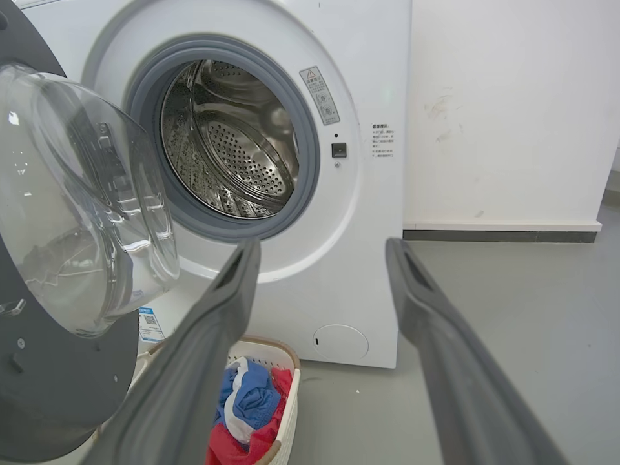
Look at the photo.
Give me the range from the camera to the spot at pixel (11, 347).
Answer:
20.0 cm
Taking the spot at pixel (272, 311) as the closer one, how much farther is the spot at pixel (474, 46)?
Answer:
20.1 cm
Of the spot at pixel (254, 130) and the spot at pixel (611, 224), which is a longer way from the camera?
Answer:
the spot at pixel (611, 224)
In this image, which is closer: the spot at pixel (470, 159) or the spot at pixel (402, 103)?
Answer:
the spot at pixel (402, 103)
Judging from the image, how far is the spot at pixel (11, 347) from the spot at pixel (611, 224)?
Answer:
159.0 cm
Tell me the distance between the spot at pixel (470, 159) and the spot at pixel (272, 311).
Answer:
78.2 cm
